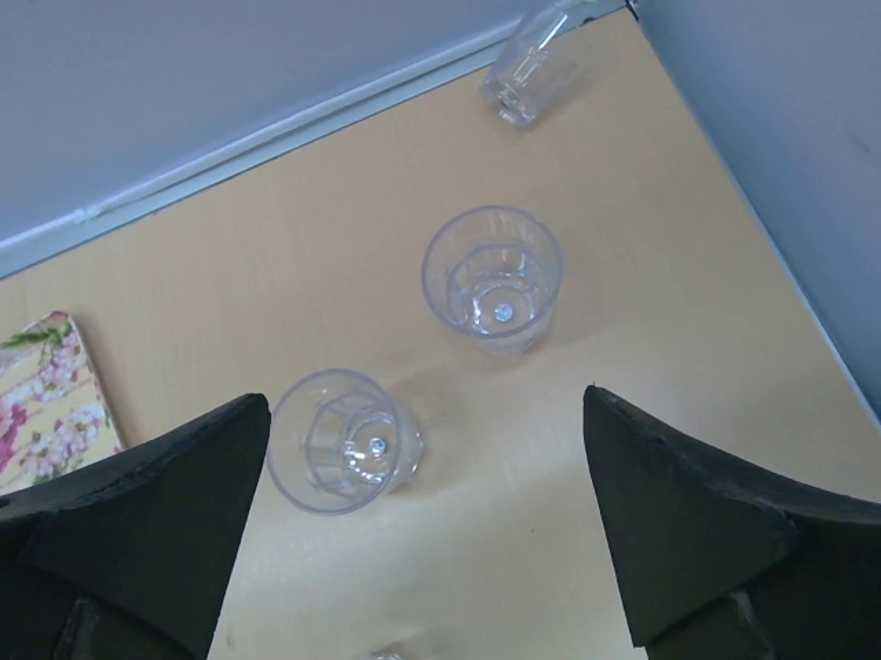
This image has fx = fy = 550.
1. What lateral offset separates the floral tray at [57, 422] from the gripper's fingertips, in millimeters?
320mm to the left.
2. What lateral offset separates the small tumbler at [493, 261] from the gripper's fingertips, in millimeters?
45mm to the right.
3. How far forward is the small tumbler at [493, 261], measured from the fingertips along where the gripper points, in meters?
0.231m.
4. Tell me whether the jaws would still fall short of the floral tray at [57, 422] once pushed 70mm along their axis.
Yes.
